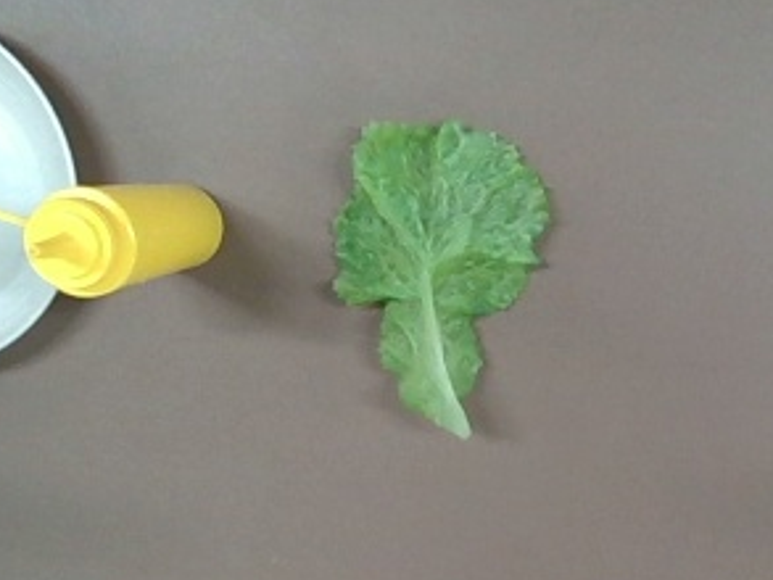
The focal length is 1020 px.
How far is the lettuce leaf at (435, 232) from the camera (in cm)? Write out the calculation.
Physical size ≈ 13.8 cm
Edge pixels: (382, 360), (479, 129)
Size in the image = √((479 - 382)² + (360 - 129)²) = 251 px
Distance from the camera = focal length · physical size / size in the image = 1020 · 13.8 / 251 = 56.1 cm
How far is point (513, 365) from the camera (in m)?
0.590
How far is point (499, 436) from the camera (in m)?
0.599
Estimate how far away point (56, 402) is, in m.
0.599
